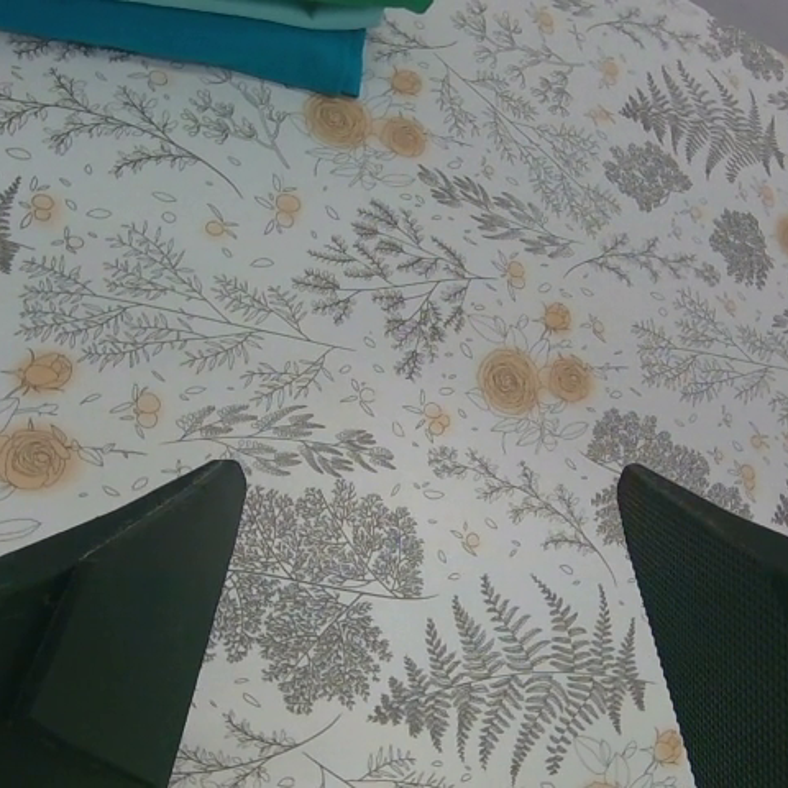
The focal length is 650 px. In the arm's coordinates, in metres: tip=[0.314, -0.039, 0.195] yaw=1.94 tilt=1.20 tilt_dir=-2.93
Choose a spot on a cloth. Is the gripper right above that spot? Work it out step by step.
Cloth: pixel (319, 61)
Going straight down, the gripper lands at: (289, 537)
Gap right in the picture ≈ -0.006 m (measured parallel to the ground, though from here the point appears right of the landing spot)
Gap up in the picture ≈ 0.252 m
Picture right, in the arm's axes = (cos(yaw), sin(yaw)) = (cos(1.94), sin(1.94)) = (-0.361, 0.933)
Picture up, in the arm's axes = (-sin(yaw), cos(yaw)) = (-0.933, -0.361)
Move = gap right · picture right + gap up · picture up = -0.006 · (-0.361, 0.933) + 0.252 · (-0.933, -0.361) = (-0.233, -0.097) m
Goal = tip + move = (0.314, -0.039) + (-0.233, -0.097) = (0.081, -0.136) m
Distance to move = √((-0.233)² + (-0.097)²) = 0.252 m
Lined up (within 0.02 m)? 0.252 ≥ 0.02, so no
